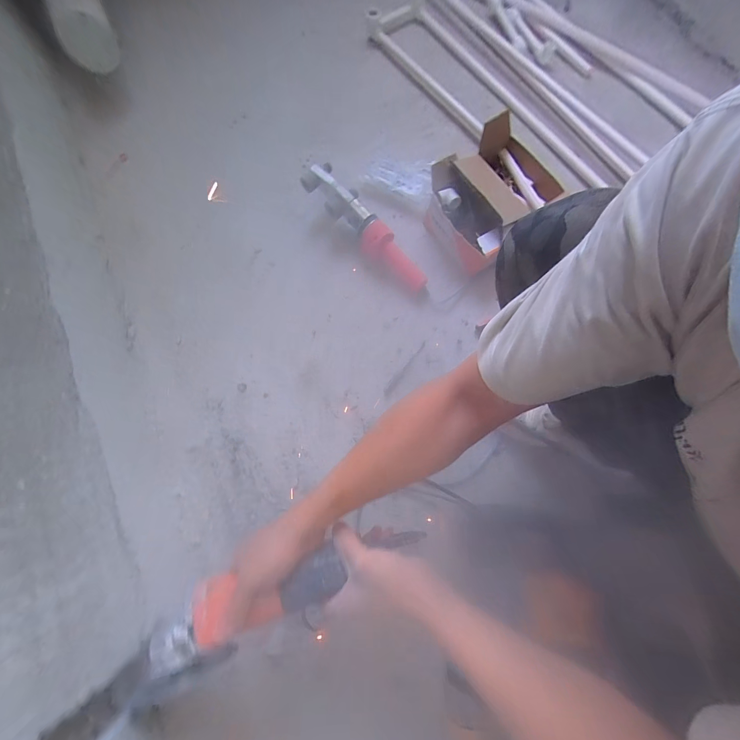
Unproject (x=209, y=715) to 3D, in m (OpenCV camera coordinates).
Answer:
(-0.208, 0.446, 0.408)

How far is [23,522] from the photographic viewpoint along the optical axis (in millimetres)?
304

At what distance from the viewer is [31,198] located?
530 millimetres

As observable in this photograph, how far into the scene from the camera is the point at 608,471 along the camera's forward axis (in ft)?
1.783

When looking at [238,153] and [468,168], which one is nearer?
[468,168]

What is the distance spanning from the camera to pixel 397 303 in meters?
0.682

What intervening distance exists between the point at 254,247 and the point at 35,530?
0.605 meters

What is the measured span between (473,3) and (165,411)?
4.739 ft

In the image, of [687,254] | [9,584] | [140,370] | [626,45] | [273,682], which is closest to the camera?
[687,254]

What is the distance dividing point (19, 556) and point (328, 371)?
1.522 ft

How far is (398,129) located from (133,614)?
1.055 m

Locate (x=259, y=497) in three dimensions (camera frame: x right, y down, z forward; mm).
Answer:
(-207, 239, 593)

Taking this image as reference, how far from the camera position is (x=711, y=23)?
2.477 feet

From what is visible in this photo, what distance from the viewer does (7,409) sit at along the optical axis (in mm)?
336

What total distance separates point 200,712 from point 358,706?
0.241 meters

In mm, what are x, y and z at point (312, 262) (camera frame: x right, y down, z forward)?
(-129, -240, 710)

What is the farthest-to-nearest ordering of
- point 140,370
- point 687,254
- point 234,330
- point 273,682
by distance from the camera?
point 234,330 > point 140,370 > point 273,682 > point 687,254

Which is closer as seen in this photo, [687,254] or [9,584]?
[687,254]

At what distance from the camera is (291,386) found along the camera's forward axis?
0.647 metres

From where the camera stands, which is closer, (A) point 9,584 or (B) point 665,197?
(B) point 665,197

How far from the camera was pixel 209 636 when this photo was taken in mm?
329

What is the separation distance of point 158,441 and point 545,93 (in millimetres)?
1253

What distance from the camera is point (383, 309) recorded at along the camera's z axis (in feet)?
2.229
